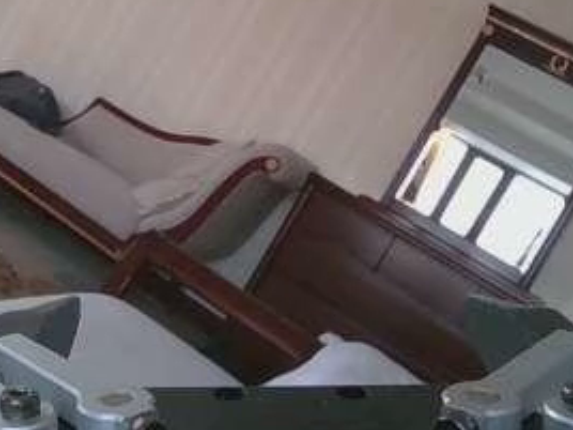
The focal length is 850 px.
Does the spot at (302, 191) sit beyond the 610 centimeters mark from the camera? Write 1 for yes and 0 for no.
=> 0
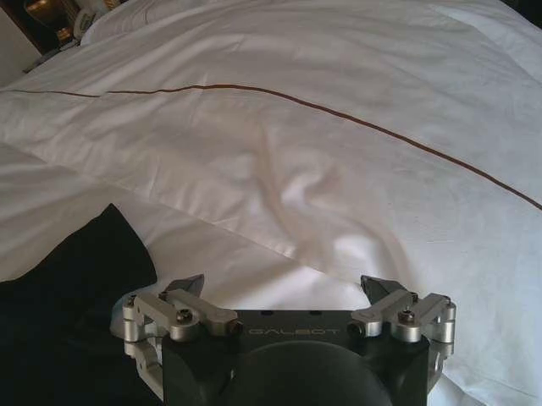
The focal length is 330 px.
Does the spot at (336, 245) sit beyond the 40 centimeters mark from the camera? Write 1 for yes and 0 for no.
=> 0
